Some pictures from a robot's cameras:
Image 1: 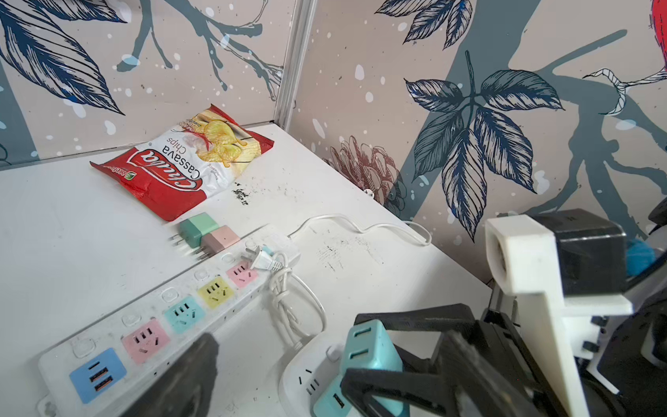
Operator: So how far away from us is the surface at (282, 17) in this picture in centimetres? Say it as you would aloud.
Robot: sixty-seven centimetres
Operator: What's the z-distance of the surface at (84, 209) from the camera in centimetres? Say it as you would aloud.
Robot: forty centimetres
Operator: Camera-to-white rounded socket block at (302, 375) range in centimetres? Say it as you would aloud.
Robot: thirty-two centimetres
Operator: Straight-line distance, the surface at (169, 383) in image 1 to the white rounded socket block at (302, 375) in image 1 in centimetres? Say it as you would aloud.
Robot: twenty-eight centimetres
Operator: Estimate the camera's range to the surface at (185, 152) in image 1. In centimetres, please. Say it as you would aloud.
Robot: fifty centimetres
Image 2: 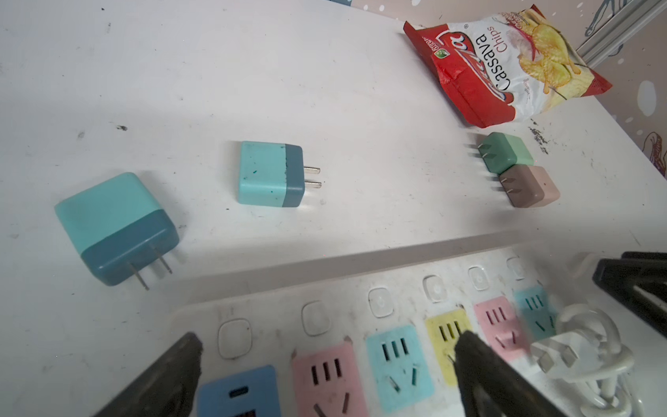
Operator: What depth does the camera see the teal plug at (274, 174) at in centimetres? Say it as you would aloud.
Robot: eighteen centimetres
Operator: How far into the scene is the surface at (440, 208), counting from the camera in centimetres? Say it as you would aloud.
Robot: twenty-six centimetres
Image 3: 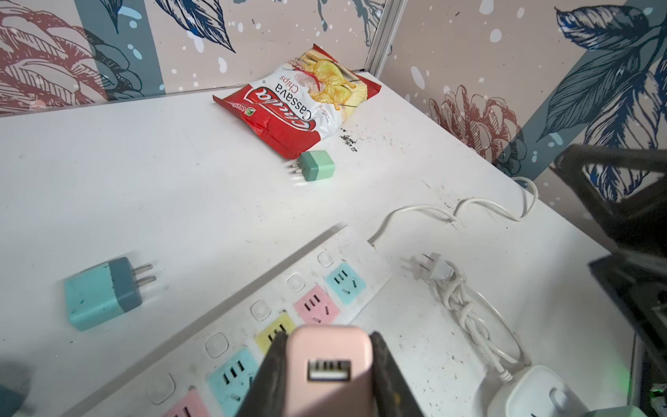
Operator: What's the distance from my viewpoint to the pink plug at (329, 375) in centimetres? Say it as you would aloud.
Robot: eight centimetres
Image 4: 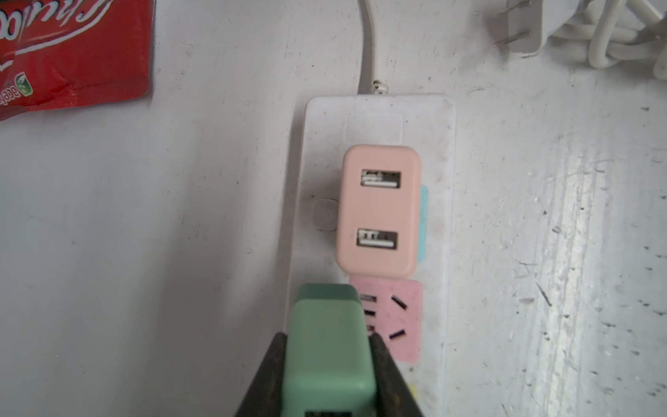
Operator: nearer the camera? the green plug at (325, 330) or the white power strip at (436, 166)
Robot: the green plug
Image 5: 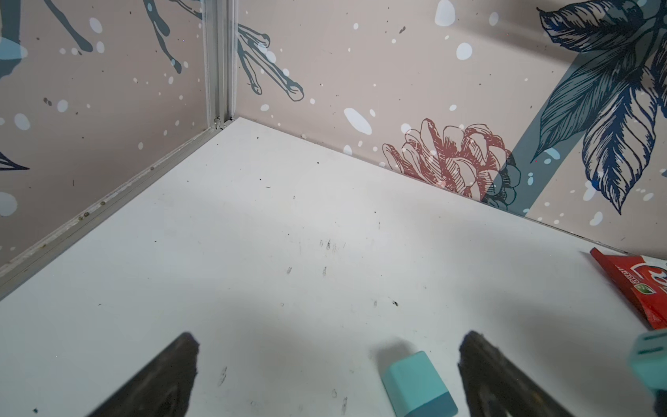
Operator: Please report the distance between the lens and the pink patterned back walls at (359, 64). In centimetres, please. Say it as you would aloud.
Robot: forty-five centimetres
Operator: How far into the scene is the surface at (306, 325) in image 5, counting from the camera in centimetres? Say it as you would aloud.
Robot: twenty-six centimetres
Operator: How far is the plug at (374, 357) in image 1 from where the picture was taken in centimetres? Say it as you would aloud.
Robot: sixteen centimetres
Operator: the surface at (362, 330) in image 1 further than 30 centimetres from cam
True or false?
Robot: false
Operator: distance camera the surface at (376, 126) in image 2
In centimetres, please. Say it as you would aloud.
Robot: twenty-eight centimetres
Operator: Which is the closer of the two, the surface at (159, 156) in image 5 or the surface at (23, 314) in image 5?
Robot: the surface at (23, 314) in image 5
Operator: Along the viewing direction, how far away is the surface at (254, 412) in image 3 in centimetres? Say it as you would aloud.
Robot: six centimetres
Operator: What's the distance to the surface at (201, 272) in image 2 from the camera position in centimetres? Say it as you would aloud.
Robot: seventeen centimetres
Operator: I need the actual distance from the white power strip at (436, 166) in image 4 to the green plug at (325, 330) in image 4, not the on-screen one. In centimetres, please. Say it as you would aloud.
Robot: nine centimetres
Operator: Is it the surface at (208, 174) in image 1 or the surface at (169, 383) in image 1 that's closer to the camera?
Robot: the surface at (169, 383) in image 1
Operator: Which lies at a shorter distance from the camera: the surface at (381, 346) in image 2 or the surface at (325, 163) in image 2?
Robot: the surface at (381, 346) in image 2
